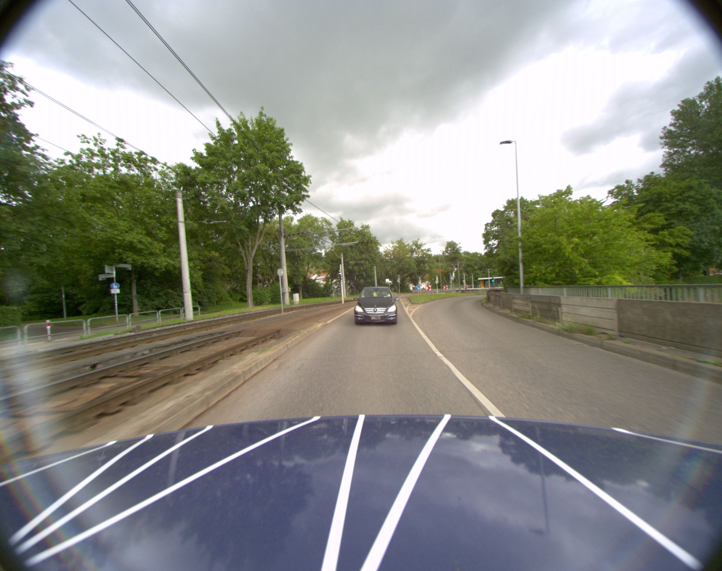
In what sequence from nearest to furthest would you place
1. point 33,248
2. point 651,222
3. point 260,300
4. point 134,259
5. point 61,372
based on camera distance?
point 61,372
point 33,248
point 134,259
point 260,300
point 651,222

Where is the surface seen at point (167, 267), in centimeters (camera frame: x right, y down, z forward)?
(-1461, -159, 1900)

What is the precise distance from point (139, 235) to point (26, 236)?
915cm

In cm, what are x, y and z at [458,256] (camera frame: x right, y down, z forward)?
(2879, -949, 7566)

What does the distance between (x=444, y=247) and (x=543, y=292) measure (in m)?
69.5

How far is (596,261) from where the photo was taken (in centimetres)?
1295

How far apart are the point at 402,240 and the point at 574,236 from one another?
195 ft

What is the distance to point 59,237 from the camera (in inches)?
456

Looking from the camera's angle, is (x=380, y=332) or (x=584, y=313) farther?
(x=380, y=332)

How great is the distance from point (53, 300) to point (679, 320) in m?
46.3

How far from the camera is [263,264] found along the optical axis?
33.5m

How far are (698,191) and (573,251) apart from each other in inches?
1667

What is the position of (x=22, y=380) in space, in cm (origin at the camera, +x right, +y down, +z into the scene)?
(-724, 196, 541)

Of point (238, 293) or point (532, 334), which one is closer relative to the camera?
point (532, 334)

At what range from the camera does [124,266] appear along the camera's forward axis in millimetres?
18460

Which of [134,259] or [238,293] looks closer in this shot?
[134,259]

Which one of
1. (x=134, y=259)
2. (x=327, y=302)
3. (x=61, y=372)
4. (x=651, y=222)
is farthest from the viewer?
(x=651, y=222)

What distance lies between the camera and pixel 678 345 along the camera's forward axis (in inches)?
181

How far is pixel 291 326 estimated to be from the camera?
10511 millimetres

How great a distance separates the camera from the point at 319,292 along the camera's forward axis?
47.8 meters

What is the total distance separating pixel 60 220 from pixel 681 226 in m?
62.3

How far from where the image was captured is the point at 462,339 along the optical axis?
8.32 m

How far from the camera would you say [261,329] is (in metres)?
10.0
